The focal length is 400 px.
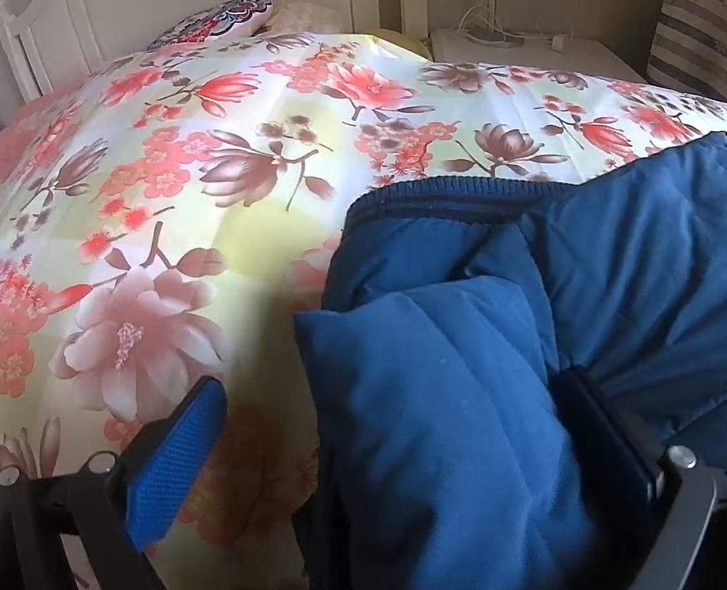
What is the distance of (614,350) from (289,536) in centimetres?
13.5

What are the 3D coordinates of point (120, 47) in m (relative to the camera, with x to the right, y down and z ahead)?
(-0.805, -0.773, 0.907)

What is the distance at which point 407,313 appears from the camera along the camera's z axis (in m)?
0.083

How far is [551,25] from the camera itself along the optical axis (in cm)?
82.8

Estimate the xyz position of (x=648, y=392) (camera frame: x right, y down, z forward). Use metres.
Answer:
(0.082, 0.030, 0.091)

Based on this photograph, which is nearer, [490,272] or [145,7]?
[490,272]

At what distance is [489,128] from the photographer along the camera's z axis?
0.927ft

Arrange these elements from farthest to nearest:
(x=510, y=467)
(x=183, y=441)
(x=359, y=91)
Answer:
1. (x=359, y=91)
2. (x=183, y=441)
3. (x=510, y=467)

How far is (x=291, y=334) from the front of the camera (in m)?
0.181

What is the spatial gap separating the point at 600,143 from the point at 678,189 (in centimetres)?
18.8

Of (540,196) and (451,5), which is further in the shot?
(451,5)

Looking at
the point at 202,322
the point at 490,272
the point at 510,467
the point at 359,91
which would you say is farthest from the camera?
the point at 359,91

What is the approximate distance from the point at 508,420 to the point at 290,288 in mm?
140

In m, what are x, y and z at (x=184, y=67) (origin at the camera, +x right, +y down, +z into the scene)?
(-0.169, -0.204, 0.292)

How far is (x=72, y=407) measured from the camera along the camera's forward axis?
129 mm

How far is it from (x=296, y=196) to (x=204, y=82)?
0.154 meters

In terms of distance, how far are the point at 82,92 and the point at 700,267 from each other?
20.86 inches

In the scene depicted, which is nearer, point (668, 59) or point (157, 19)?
point (668, 59)

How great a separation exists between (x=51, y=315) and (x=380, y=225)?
16.6 centimetres

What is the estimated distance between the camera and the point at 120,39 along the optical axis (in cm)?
88.6

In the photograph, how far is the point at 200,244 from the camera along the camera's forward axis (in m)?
0.184

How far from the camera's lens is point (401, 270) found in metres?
0.119

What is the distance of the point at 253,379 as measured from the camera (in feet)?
0.533
